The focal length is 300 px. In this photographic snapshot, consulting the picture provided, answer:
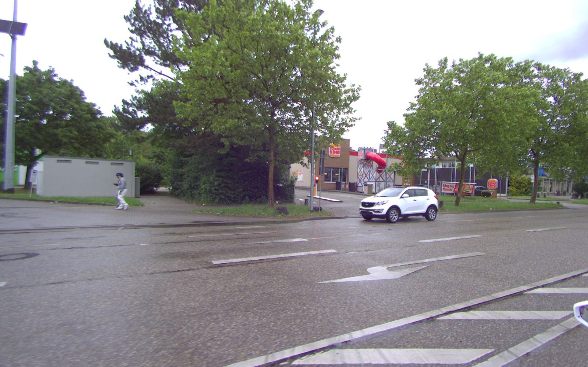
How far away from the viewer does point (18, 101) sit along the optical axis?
870 inches

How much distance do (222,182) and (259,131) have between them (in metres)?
3.95

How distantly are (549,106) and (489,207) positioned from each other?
1256cm

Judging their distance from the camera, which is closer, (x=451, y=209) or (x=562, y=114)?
(x=451, y=209)

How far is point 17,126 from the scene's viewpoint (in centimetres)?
2281

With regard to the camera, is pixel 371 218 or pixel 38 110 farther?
pixel 38 110

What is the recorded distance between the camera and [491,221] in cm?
1303

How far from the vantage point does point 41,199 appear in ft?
56.2

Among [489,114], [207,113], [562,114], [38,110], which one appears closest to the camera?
[207,113]

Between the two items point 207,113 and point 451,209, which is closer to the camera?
point 207,113

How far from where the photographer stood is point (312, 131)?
16.4 m

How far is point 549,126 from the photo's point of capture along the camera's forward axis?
26387mm

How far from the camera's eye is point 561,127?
28.6 meters

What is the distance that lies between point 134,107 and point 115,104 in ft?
15.0

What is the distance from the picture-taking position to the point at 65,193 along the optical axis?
2087 centimetres

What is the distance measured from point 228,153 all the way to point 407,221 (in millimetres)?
12559

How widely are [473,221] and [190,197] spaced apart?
695 inches

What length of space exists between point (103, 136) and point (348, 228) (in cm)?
2876

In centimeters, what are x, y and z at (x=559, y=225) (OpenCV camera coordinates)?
(1050, 152, 1203)

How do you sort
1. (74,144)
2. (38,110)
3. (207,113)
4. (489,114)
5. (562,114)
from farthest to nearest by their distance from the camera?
(562,114)
(74,144)
(38,110)
(489,114)
(207,113)

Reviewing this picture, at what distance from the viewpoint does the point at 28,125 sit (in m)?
22.3

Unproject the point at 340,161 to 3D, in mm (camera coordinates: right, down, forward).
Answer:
(5828, -3031, 40079)

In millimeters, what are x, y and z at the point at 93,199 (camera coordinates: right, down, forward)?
(-11181, 750, 16650)
